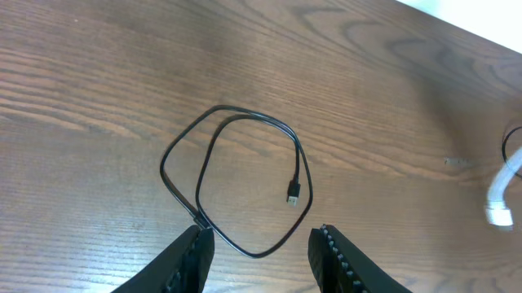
Operator: How far should I advance the hand so its fingertips are level with the small connector near (294, 186)?
A) 16 cm
B) 26 cm
C) 10 cm
Robot: B
Operator: How far must the arm move sideways so the gripper is aligned with the small connector near (294, 186)?
A) left 5 cm
B) right 5 cm
Robot: B
